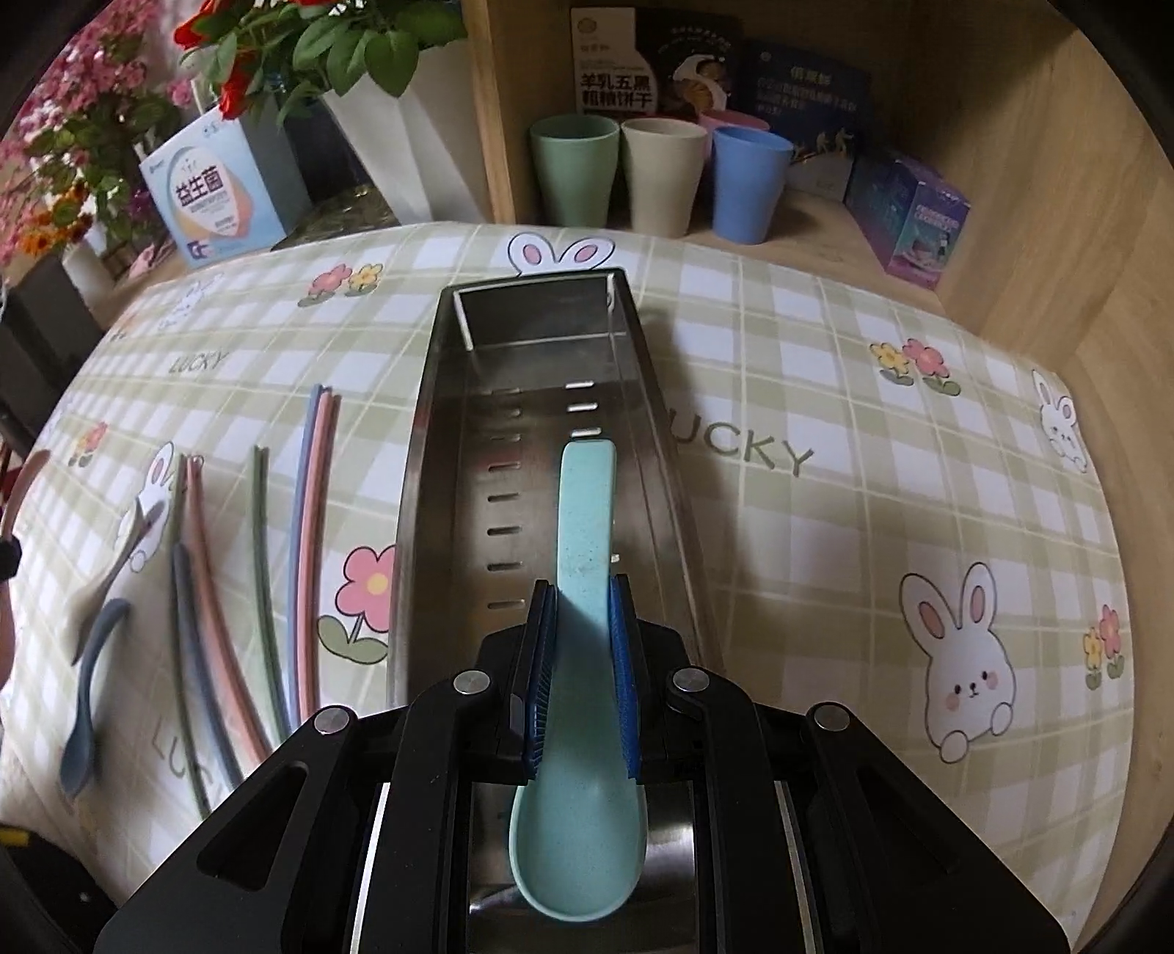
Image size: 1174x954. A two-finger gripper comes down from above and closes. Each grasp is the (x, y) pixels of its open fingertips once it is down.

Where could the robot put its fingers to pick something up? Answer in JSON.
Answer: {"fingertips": [[400, 451], [496, 438]]}

